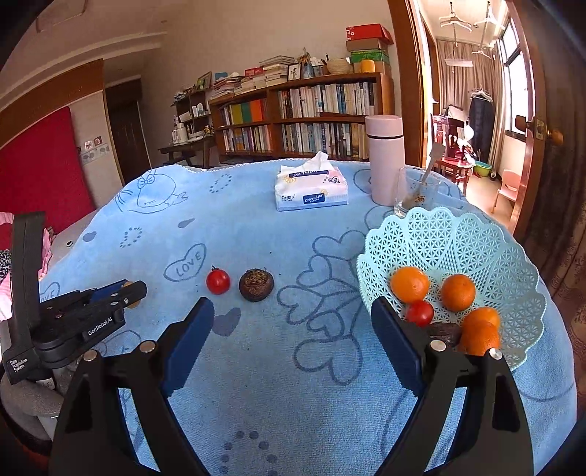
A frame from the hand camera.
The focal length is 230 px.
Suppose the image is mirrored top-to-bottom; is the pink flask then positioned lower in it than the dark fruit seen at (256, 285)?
yes

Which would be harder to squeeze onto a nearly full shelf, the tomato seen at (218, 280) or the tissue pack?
the tissue pack

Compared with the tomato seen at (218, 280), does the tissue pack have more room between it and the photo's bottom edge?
yes

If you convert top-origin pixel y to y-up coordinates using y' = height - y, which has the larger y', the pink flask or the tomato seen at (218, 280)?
the pink flask

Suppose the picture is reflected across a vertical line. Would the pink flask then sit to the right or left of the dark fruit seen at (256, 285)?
left

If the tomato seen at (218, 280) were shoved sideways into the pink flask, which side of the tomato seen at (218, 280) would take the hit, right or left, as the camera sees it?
right

